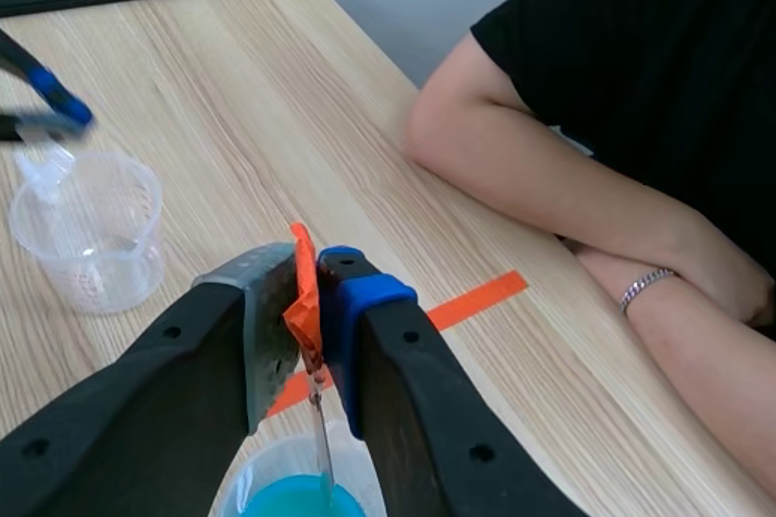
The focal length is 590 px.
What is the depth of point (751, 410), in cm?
41.7
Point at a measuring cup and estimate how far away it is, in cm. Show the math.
Position in the image: (84, 211)
Opposite edges: (78, 309), (96, 153)
Size in pixels = sqrt((96 - 78)**2 + (309 - 153)**2) = 157 px
Physical size ~ 11.1 cm
Depth = focal length * physical size / size in pixels = 590 * 11.1 / 157 = 41.7 cm
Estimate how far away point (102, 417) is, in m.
0.068
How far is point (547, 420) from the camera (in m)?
0.433
